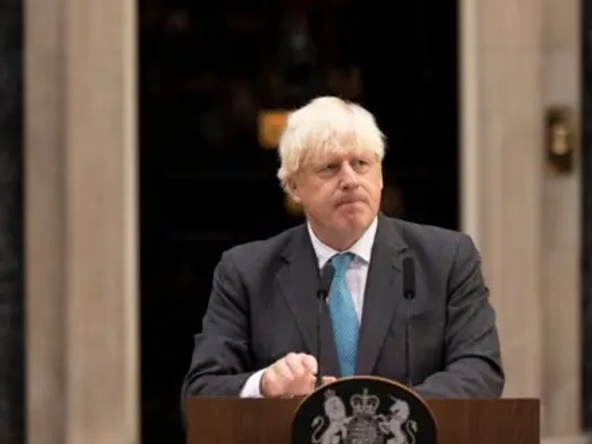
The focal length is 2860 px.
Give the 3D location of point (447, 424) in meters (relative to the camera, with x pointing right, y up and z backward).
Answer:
(0.26, -0.35, -4.91)

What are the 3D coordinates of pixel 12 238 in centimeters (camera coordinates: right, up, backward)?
(-106, -6, -1066)

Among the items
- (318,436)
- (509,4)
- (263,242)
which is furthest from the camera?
(509,4)

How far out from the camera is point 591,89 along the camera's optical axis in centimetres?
1067

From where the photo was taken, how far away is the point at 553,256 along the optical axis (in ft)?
34.8

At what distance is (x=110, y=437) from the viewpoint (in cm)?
1061

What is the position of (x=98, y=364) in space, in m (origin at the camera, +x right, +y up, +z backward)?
(-0.73, -0.52, -10.55)

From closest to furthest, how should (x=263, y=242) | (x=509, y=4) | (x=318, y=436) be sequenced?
(x=318, y=436), (x=263, y=242), (x=509, y=4)

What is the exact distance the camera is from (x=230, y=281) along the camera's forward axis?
561 centimetres

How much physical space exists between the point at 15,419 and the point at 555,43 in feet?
8.07

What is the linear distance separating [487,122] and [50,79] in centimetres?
162

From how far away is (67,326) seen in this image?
34.5 feet

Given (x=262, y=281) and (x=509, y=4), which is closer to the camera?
(x=262, y=281)

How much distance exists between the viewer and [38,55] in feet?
34.4

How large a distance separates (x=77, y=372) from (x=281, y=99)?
1.49 metres

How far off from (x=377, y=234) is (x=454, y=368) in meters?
0.35

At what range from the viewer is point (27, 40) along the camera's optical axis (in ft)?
34.4

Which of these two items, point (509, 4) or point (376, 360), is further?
point (509, 4)

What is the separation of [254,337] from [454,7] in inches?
227

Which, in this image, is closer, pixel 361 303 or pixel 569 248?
pixel 361 303

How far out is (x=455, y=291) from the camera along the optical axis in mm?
5545

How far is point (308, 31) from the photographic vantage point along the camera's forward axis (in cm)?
1131

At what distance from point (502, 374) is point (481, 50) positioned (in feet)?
16.7
